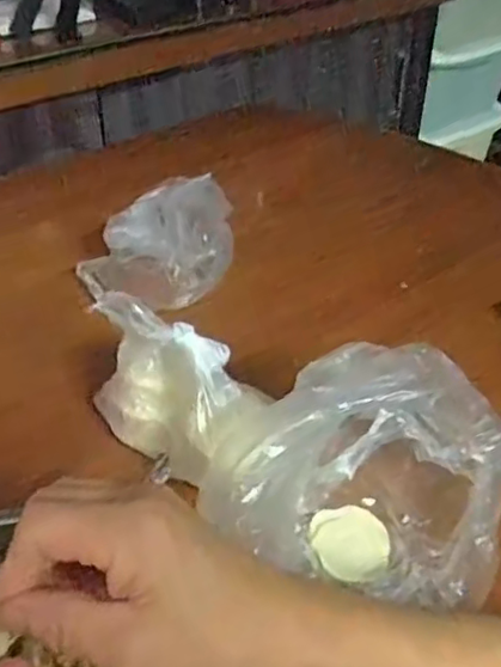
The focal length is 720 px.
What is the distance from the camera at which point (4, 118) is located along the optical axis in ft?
3.101

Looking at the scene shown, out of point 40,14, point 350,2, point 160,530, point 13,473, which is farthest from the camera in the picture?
point 350,2

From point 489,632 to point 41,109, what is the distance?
2.824ft

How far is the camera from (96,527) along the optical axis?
0.282 metres

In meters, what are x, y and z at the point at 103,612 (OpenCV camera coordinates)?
(-0.056, 0.106, 0.282)

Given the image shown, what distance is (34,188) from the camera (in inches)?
39.33

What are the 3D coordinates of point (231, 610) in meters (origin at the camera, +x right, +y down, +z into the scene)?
(-0.008, 0.109, 0.291)

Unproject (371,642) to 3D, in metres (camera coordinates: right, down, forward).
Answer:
(0.050, 0.128, 0.308)

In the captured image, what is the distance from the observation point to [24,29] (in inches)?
36.04

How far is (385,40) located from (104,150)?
2.132ft

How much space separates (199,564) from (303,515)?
0.642 ft

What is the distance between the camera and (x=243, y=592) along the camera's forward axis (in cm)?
29.4

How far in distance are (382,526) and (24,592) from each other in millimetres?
249

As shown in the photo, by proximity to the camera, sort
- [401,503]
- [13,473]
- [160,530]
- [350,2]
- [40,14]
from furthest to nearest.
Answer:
1. [350,2]
2. [13,473]
3. [40,14]
4. [401,503]
5. [160,530]

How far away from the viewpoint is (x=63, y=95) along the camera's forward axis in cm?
96.8

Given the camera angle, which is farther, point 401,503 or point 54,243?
point 54,243

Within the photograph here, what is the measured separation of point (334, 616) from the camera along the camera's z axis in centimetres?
30.8

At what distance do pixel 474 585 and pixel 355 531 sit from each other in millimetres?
76

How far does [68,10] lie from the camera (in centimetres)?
91.0

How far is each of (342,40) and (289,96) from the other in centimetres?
20.0

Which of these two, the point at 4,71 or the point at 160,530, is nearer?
the point at 160,530

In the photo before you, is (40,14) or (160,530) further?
(40,14)

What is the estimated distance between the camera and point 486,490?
45.2 centimetres
